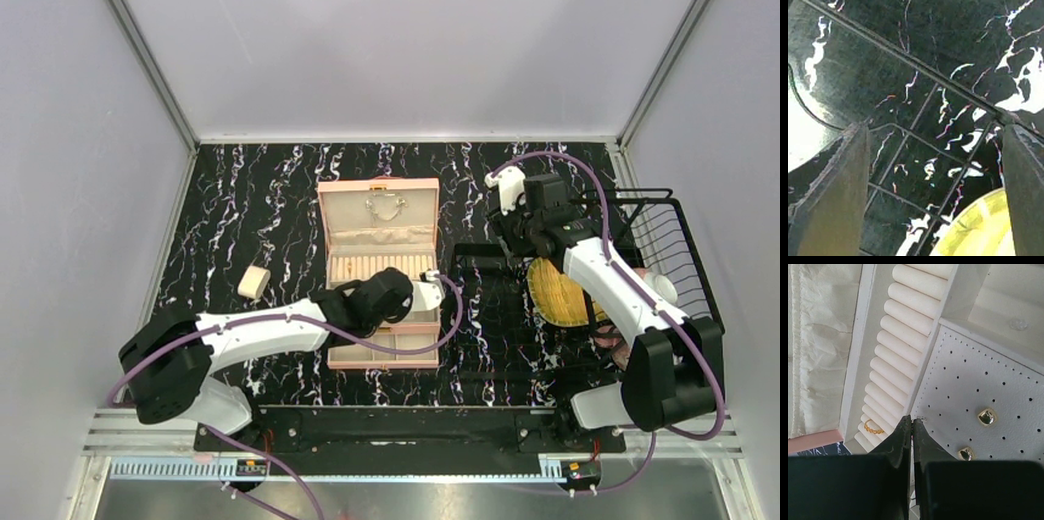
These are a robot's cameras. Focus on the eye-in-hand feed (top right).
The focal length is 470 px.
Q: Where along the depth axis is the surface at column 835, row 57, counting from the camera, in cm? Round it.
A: 27 centimetres
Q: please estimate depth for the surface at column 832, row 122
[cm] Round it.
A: 28 centimetres
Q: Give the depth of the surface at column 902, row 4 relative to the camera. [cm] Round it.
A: 27 centimetres
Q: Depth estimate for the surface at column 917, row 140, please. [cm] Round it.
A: 28 centimetres
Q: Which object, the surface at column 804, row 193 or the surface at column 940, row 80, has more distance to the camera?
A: The surface at column 940, row 80
